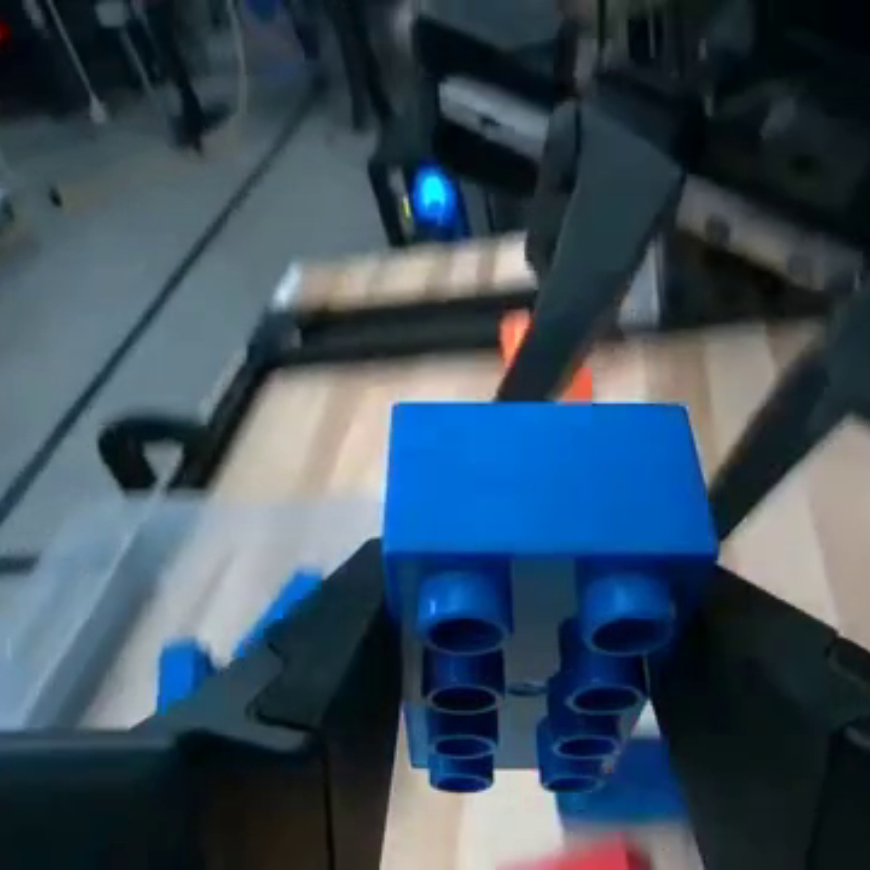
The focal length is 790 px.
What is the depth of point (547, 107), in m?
0.178
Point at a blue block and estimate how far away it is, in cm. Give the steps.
Location: (547, 515)
Edges: (387, 598), (697, 598)
Apparent size = 697 − 387 = 310 px
Actual size ≈ 3.2 cm
Depth = focal length × actual size ÷ apparent size = 790 × 3.2 ÷ 310 = 8.2 cm
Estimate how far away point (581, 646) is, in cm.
8.5
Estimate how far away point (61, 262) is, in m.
3.351
